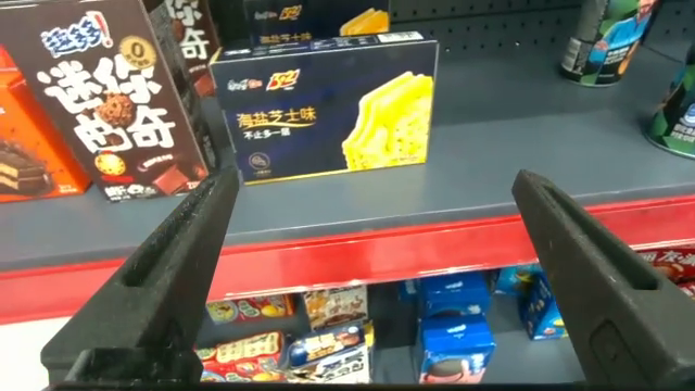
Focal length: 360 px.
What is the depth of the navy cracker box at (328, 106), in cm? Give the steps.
Physical span ≈ 15.4 cm
Opposite edges: (225, 118), (432, 95)
Span in pixels = √((432 - 225)² + (118 - 95)²) = 208 px
Distance = focal length · physical span / span in pixels = 360 · 15.4 / 208 = 26.7 cm
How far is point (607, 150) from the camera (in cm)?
31.6
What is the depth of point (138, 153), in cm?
24.9
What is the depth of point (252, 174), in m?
0.290
